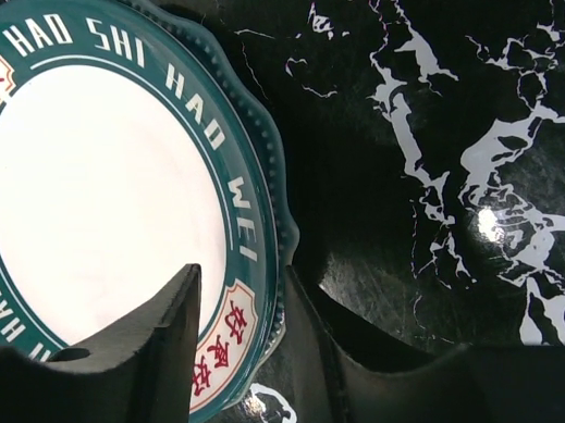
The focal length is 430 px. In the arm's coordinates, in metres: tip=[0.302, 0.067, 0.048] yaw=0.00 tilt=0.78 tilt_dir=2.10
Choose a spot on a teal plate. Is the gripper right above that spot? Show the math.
Teal plate: pixel (105, 156)
Where the gripper would land: (253, 266)
Offset right in the image: about -0.081 m
Offset up in the image: about 0.038 m
Image right, in the arm's axes = (cos(yaw), sin(yaw)) = (cos(0.00), sin(0.00)) = (1.000, 0.000)
Image up, in the arm's axes = (-sin(yaw), cos(yaw)) = (0.000, 1.000)
Move = offset right * image right + offset up * image up = -0.081 * (1.000, 0.000) + 0.038 * (0.000, 1.000) = (-0.081, 0.038) m
Goal = tip + move = (0.302, 0.067) + (-0.081, 0.038) = (0.221, 0.105) m
Distance to move = sqrt((-0.081)^2 + 0.038^2) = 0.089 m
Lined up (within 0.02 m)? 0.089 >= 0.02, so no
